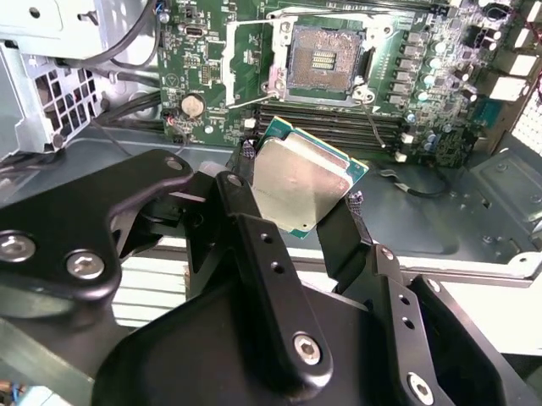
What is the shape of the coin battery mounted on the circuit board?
The coin battery is round.

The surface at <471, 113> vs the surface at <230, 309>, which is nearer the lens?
surface at <230, 309>

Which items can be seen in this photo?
The photo shows a black gripper, a processor, a green motherboard with a socket, a coin battery, cables and a metal computer case.

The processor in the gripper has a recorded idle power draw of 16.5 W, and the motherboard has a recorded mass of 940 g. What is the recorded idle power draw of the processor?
16.5 W

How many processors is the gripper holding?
The gripper is holding one processor.

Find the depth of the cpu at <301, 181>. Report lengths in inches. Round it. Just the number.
6

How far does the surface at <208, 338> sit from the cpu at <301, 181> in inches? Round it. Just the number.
4

